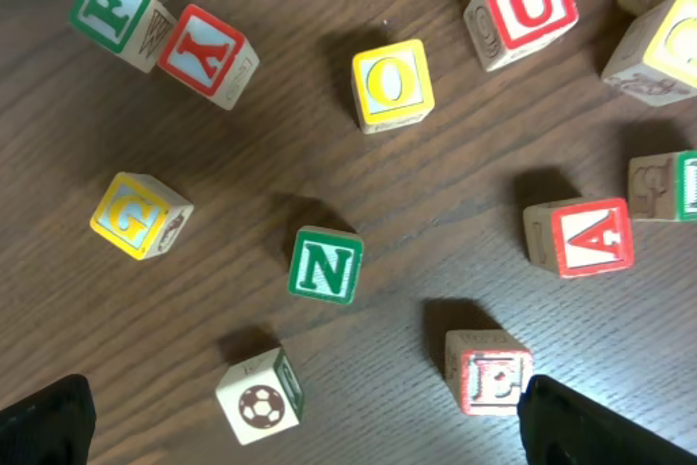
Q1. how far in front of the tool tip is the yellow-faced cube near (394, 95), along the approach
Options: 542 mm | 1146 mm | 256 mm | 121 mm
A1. 121 mm

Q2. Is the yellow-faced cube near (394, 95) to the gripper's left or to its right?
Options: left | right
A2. right

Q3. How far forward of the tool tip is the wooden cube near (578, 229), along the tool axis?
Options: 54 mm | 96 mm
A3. 96 mm

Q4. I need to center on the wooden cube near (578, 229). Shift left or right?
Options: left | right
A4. right

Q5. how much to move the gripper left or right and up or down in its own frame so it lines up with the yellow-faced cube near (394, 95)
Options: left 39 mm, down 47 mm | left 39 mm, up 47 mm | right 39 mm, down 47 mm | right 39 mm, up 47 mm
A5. right 39 mm, up 47 mm

